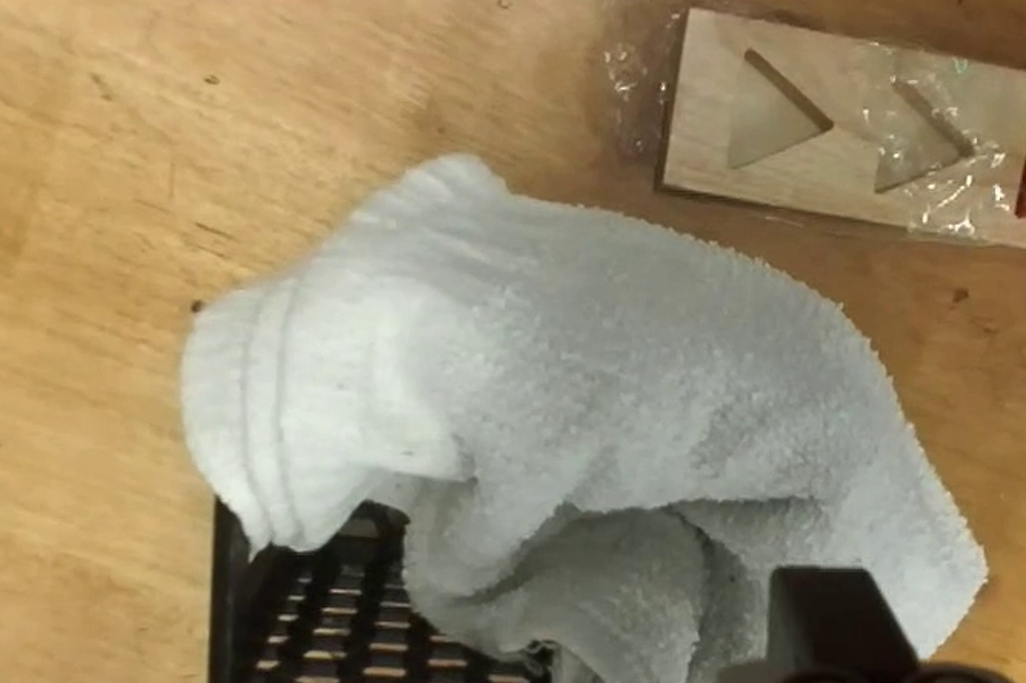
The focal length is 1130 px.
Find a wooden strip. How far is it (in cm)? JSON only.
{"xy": [866, 88], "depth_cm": 35.1}
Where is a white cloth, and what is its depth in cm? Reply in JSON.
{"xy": [517, 342], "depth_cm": 20.2}
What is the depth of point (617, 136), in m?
0.36
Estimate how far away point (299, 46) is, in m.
0.34
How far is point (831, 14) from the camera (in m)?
0.36
